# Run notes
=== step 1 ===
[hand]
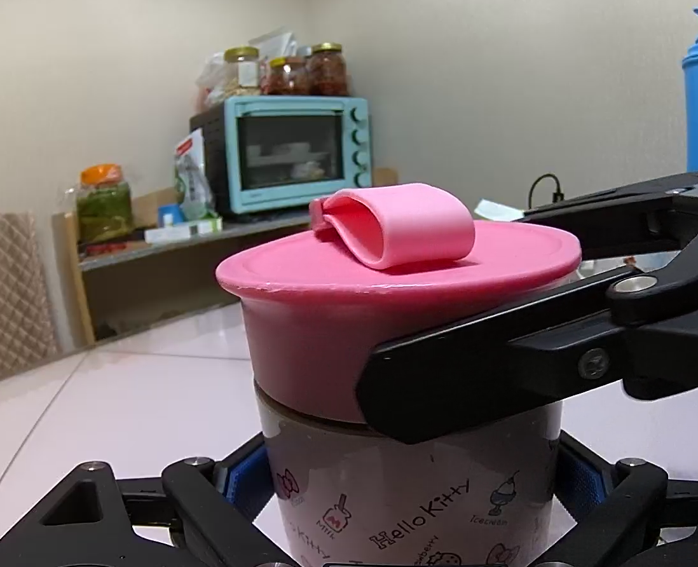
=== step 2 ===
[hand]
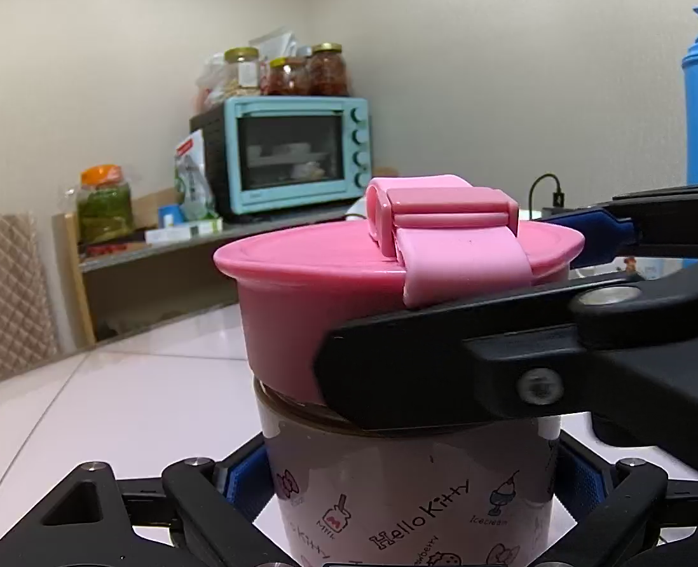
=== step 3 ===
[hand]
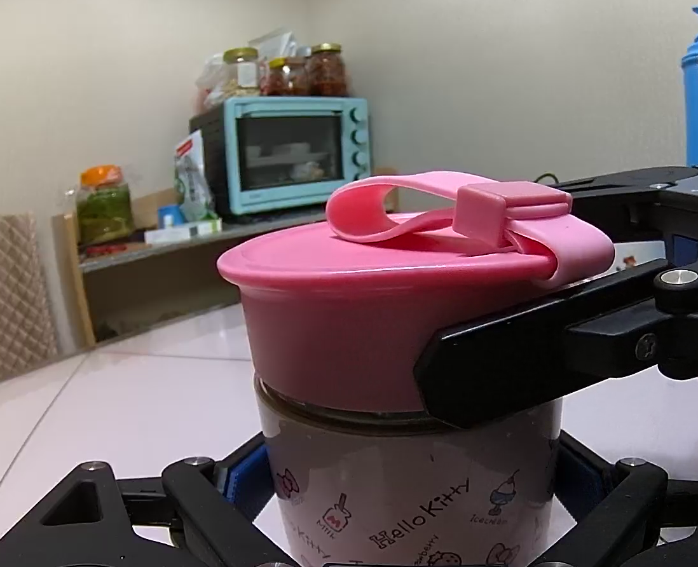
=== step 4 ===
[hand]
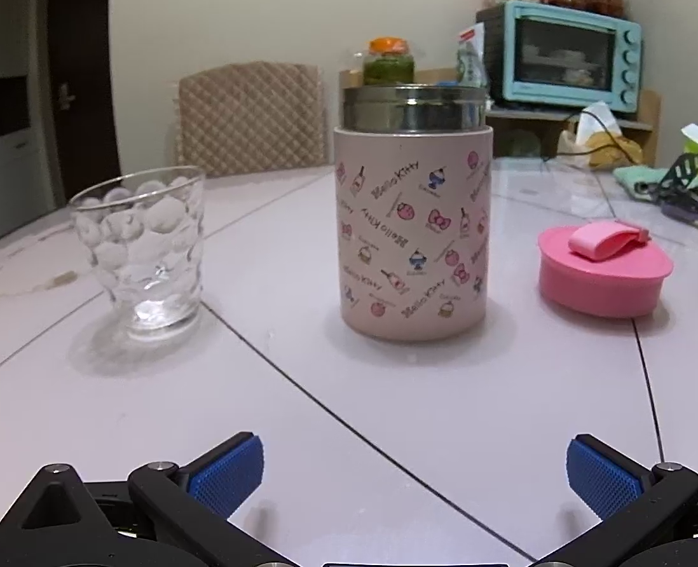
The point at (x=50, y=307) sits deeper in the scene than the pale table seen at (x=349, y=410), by 11.9 cm.
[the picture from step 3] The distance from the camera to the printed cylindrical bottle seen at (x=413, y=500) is 8.6 cm.
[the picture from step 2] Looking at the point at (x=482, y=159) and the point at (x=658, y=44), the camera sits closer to the point at (x=658, y=44).
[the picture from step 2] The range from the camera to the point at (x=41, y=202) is 102.2 cm.
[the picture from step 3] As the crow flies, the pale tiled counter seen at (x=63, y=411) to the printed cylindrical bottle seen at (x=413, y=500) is 36.7 cm.
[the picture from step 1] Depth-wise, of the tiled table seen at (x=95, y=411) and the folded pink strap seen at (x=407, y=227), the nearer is the folded pink strap.
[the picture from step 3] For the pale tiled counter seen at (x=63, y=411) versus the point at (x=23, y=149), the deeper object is the point at (x=23, y=149).
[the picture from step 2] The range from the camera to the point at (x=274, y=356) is 8.9 cm.
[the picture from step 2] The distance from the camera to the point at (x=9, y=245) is 89.0 cm.
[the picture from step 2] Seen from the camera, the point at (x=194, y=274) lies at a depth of 128.2 cm.
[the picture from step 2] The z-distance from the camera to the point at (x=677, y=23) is 66.8 cm.
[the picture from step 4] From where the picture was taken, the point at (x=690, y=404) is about 17.9 cm away.
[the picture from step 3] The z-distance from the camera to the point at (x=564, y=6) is 84.0 cm.
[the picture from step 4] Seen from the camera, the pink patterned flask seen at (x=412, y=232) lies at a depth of 22.4 cm.
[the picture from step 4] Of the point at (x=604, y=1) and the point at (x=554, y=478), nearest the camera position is the point at (x=554, y=478).
